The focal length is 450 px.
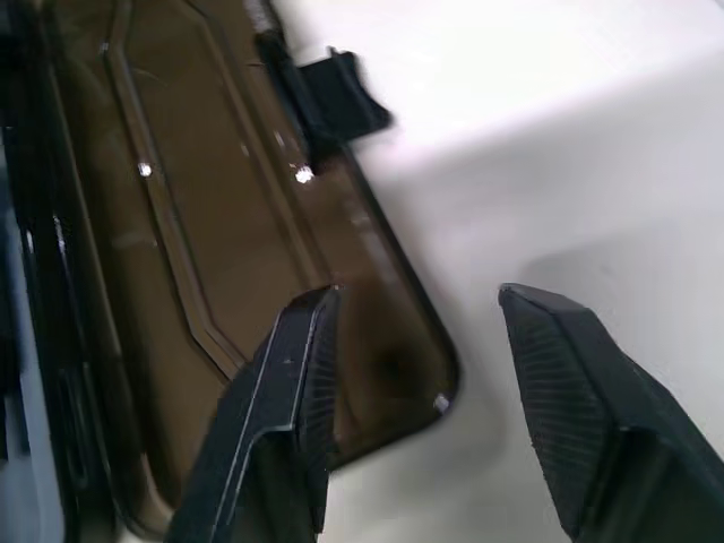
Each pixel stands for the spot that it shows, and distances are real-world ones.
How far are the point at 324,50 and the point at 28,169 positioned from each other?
0.095m

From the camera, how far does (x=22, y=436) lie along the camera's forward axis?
10.0 centimetres

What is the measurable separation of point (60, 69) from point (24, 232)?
0.068 meters

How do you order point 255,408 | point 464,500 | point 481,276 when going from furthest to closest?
point 481,276
point 464,500
point 255,408

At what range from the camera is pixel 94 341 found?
4.58 inches

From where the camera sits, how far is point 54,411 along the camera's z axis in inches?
4.00

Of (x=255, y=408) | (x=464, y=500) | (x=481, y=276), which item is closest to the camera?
(x=255, y=408)

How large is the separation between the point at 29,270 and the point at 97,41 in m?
0.088

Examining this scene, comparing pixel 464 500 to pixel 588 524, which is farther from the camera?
pixel 464 500

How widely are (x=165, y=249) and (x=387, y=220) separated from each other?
0.063 metres

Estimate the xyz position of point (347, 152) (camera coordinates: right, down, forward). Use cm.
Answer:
(-0.2, -3.4, 12.9)

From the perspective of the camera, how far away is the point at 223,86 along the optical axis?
141mm

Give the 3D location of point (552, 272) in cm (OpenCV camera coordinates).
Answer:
(5.2, 0.0, 11.8)

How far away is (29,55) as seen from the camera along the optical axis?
0.475ft

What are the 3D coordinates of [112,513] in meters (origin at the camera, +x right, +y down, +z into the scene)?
(-0.056, 0.056, 0.102)

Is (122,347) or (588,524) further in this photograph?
(122,347)

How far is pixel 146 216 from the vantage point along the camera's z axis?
0.421ft

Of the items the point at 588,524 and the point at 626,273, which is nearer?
the point at 588,524

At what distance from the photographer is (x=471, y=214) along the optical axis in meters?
0.125

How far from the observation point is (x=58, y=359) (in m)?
0.108

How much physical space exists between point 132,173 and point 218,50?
0.050m

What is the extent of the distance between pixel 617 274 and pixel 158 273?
0.408 ft

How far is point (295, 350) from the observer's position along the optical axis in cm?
7.0
